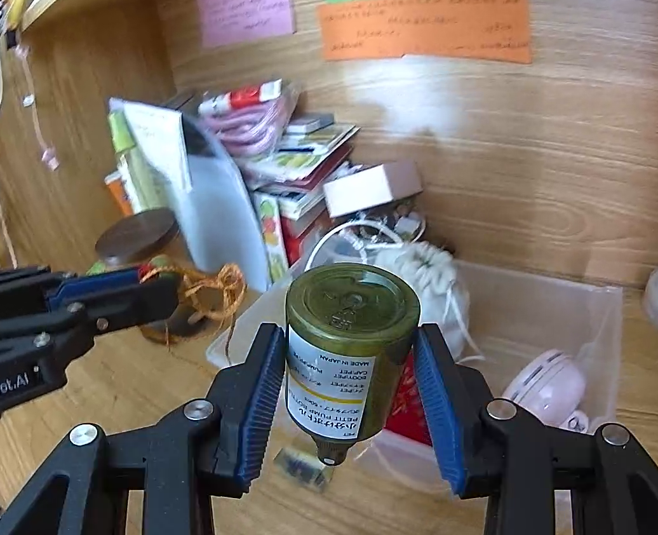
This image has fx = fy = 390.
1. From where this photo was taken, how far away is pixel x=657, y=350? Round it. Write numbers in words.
ten inches
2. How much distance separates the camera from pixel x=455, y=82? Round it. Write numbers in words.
twelve inches
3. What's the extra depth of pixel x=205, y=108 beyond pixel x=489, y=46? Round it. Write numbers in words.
four inches
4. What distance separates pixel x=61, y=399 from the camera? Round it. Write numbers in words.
thirteen inches
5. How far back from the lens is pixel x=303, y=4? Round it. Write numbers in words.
thirteen inches
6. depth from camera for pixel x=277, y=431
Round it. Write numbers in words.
eleven inches
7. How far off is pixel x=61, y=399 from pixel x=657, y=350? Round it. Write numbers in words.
twenty-three inches
